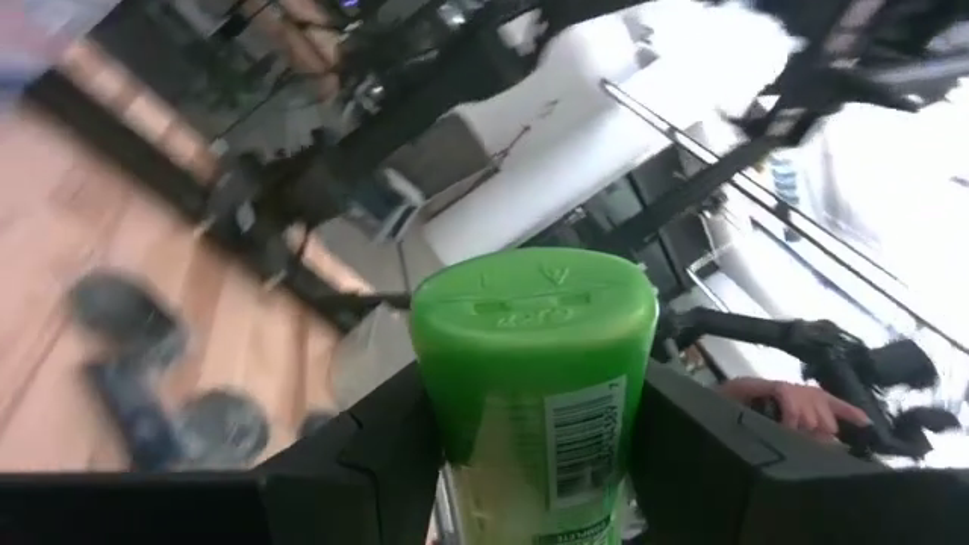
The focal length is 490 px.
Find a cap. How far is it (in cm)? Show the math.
Pixel: (533, 303)
Endpoints: (429, 395), (641, 395)
Size in the image = 641 − 429 = 212 px
True size ≈ 3.5 cm
Depth = focal length × true size ÷ size in the image = 490 × 3.5 ÷ 212 = 8.1 cm
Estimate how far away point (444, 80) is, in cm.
53.4
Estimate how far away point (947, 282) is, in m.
2.507
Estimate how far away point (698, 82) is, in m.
4.138
